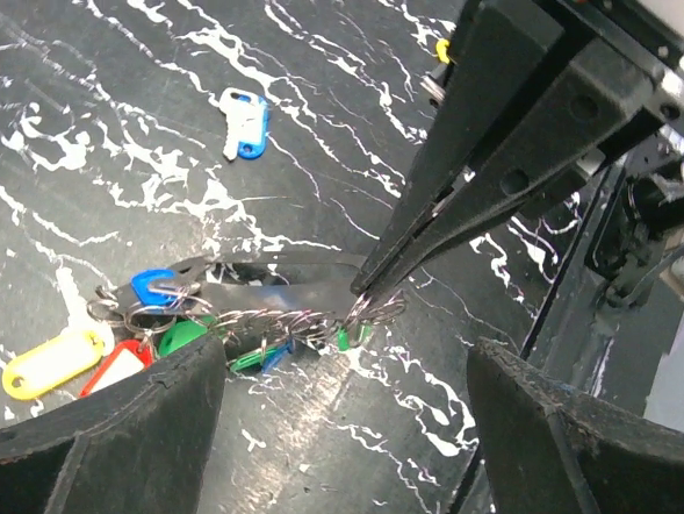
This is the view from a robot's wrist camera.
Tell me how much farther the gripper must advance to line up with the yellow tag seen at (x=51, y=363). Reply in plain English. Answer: The gripper's remaining advance to be level with the yellow tag seen at (x=51, y=363) is 51 millimetres.
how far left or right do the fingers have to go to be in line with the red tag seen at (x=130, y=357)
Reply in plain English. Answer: Seen from the wrist camera, the red tag seen at (x=130, y=357) is offset from the fingertips by 115 millimetres to the left.
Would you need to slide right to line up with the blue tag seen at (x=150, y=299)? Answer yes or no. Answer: No.
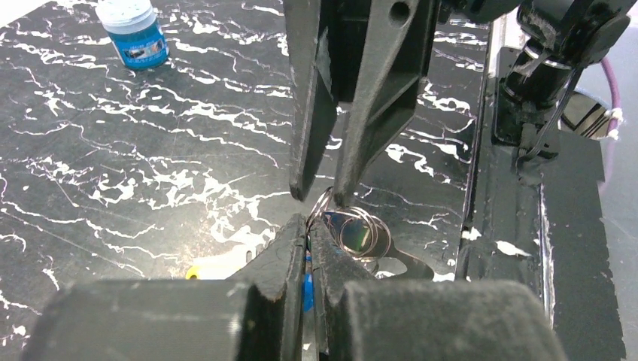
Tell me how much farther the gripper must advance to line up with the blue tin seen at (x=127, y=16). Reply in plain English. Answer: The gripper's remaining advance to be level with the blue tin seen at (x=127, y=16) is 319 millimetres.
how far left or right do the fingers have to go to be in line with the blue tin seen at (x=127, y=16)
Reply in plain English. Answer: Seen from the wrist camera, the blue tin seen at (x=127, y=16) is offset from the fingertips by 221 millimetres to the left.
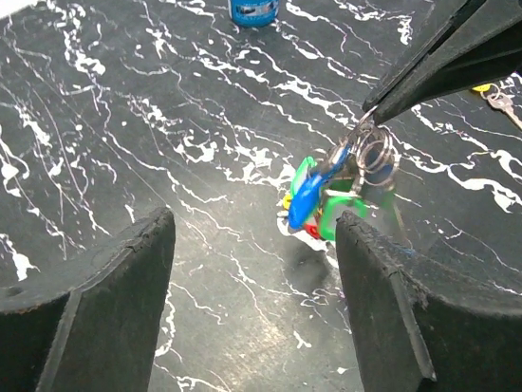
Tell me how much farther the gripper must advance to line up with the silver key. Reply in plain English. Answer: The gripper's remaining advance to be level with the silver key is 248 millimetres.
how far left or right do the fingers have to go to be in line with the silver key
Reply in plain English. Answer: Seen from the wrist camera, the silver key is offset from the fingertips by 258 millimetres to the right.
